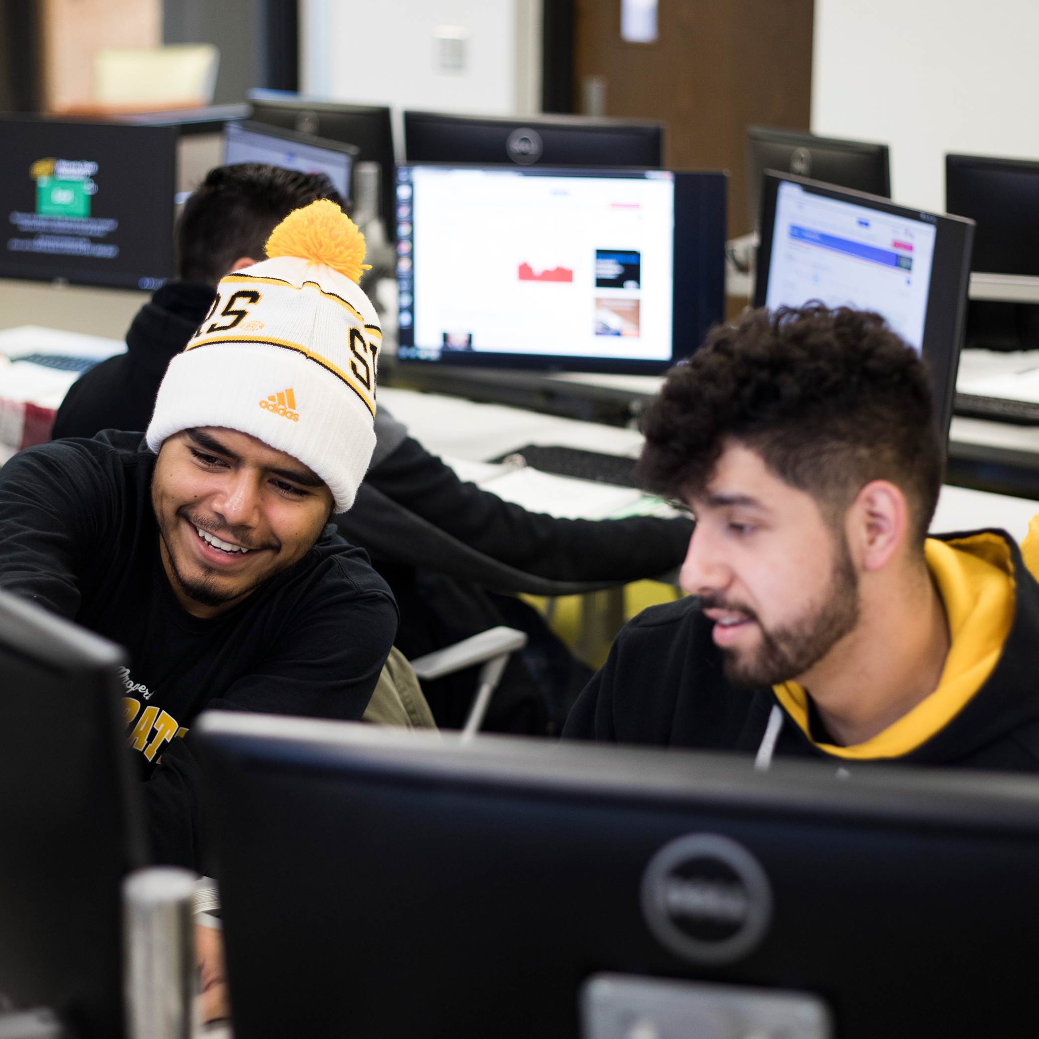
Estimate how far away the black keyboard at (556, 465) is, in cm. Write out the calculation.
Edges: (488, 461), (640, 485)
Actual span: about 30.7 cm
Span in pixels = sqrt((640 - 488)^2 + (485 - 461)^2) = 154 px
Focal length: about 1460 px
Depth = focal length * actual span / span in pixels = 1460 * 30.7 / 154 = 291.1 cm
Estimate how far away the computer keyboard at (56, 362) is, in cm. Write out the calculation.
Edges: (12, 357), (93, 365)
Actual span: about 20.5 cm
Span in pixels = sqrt((93 - 12)^2 + (365 - 357)^2) = 81 px
Depth = focal length * actual span / span in pixels = 1460 * 20.5 / 81 = 369.5 cm
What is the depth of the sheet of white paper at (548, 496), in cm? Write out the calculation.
Edges: (479, 480), (621, 509)
Actual span: about 27.0 cm
Span in pixels = sqrt((621 - 479)^2 + (509 - 480)^2) = 145 px
Depth = focal length * actual span / span in pixels = 1460 * 27.0 / 145 = 271.9 cm
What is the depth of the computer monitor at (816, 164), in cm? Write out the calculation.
Edges: (747, 176), (889, 176)
Actual span: about 34.2 cm
Span in pixels = 889 - 747 = 142 px
Depth = focal length * actual span / span in pixels = 1460 * 34.2 / 142 = 351.6 cm
